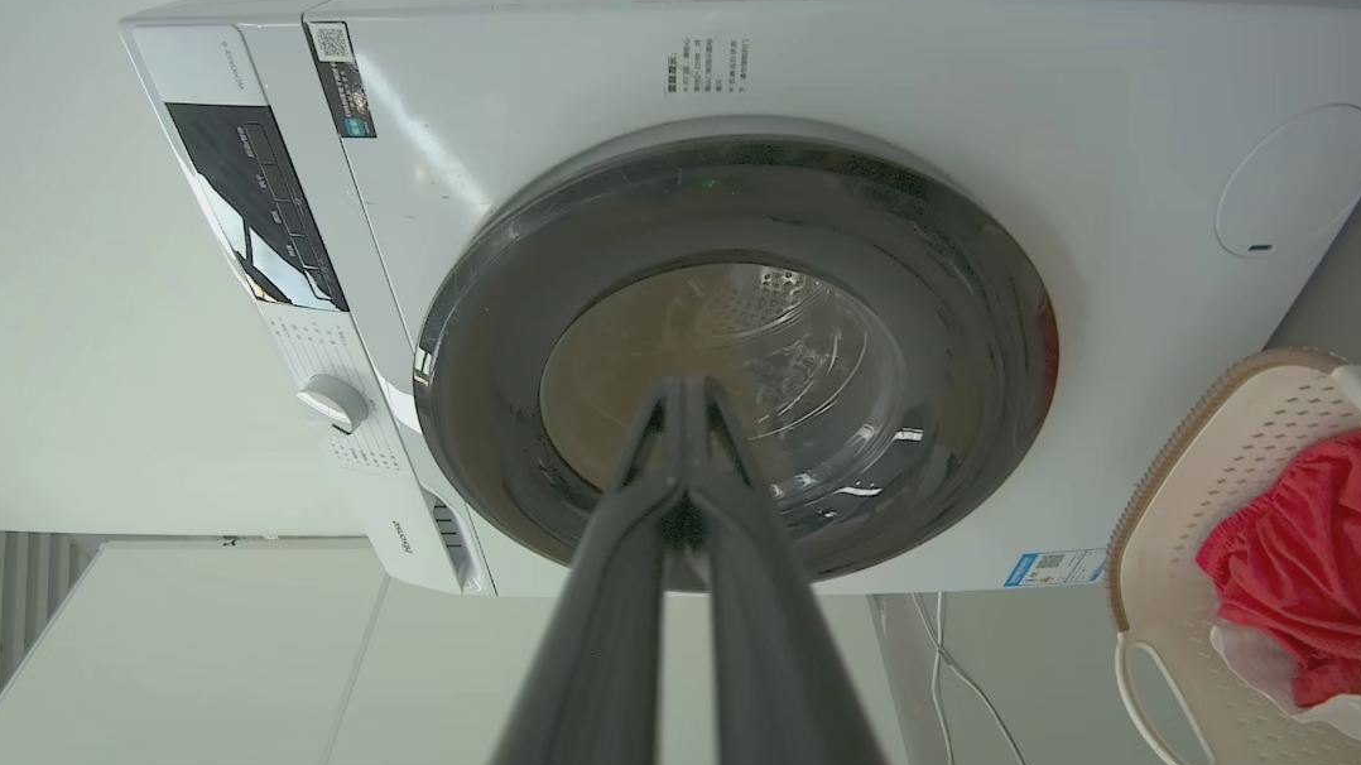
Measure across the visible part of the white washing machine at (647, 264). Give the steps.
True size ≈ 81.5 cm
Edge pixels: (233, 268), (1319, 258)
Apparent size = √((1319 − 233)² + (268 − 258)²) = 1086 px
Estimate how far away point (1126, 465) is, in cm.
58.5
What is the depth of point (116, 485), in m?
1.333
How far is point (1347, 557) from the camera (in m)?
0.389
